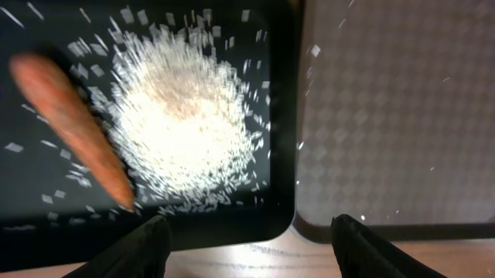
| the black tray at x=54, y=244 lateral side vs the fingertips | left |
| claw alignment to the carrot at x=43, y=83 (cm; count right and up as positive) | -13, +3 |
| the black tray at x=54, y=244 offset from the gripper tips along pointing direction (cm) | 7 |
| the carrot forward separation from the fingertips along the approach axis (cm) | 9 |
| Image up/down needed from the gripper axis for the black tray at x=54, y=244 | down |
